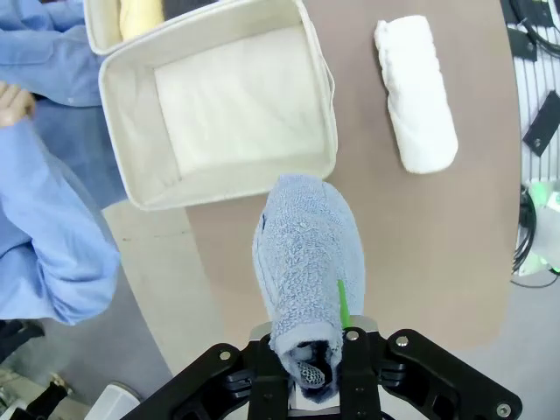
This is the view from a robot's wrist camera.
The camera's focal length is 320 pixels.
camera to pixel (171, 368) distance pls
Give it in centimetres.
204.8 cm.
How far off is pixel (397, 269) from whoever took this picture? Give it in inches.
20.8 in.
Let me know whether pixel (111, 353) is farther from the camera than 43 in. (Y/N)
Y.
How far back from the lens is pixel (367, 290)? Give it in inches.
21.8 in.
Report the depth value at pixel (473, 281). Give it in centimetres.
51.2 cm.
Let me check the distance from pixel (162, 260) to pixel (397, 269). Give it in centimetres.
145.8 cm.
